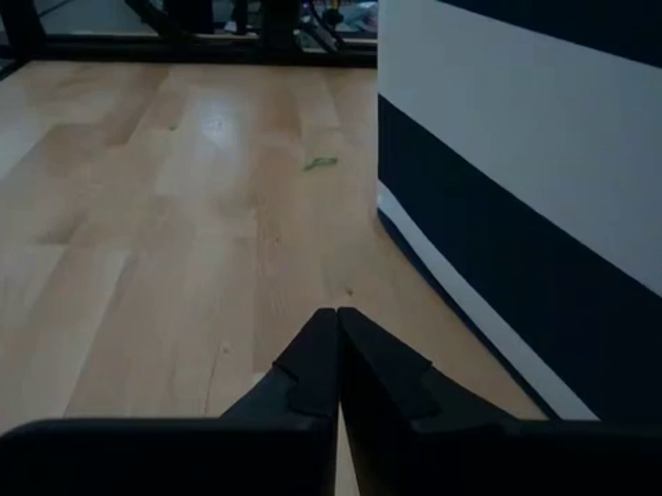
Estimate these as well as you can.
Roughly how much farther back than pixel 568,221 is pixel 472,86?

33 millimeters

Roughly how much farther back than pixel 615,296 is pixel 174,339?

67 millimeters

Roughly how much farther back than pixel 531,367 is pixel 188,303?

35 millimeters

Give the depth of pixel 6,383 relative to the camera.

206 millimeters

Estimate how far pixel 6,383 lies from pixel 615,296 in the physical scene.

271 millimeters

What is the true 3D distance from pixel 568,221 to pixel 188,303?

201 millimeters

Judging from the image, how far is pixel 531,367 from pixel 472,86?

139 millimeters

